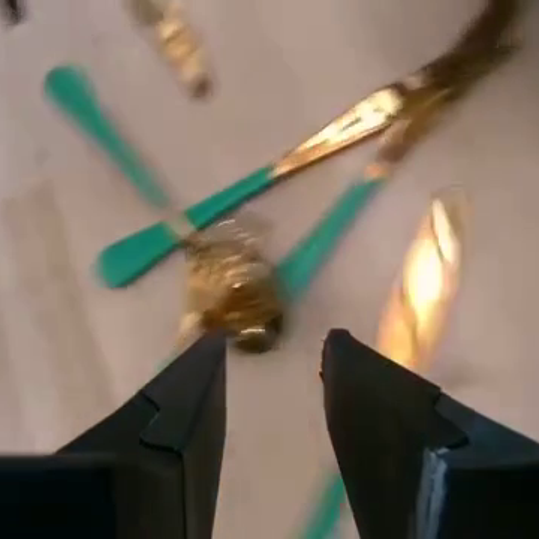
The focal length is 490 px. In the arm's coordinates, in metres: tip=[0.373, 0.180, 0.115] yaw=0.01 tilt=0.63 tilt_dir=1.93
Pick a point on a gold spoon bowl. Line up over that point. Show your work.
Gold spoon bowl: pixel (234, 300)
Going straight down, the gripper lands at: (318, 363)
Offset right in the image ≈ -0.038 m
Offset up in the image ≈ 0.029 m
Image right, in the arm's axes = (cos(yaw), sin(yaw)) = (cos(0.01), sin(0.01)) = (1.000, 0.010)
Image up, in the arm's axes = (-sin(yaw), cos(yaw)) = (-0.010, 1.000)
Move = offset right · image right + offset up · image up = -0.038 · (1.000, 0.010) + 0.029 · (-0.010, 1.000) = (-0.038, 0.029) m
Target = tip + move = (0.373, 0.180) + (-0.038, 0.029) = (0.335, 0.209) m
Distance to move = √((-0.038)² + 0.029²) = 0.048 m
Lined up before moving (within 0.02 m)? 0.048 ≥ 0.02, so no
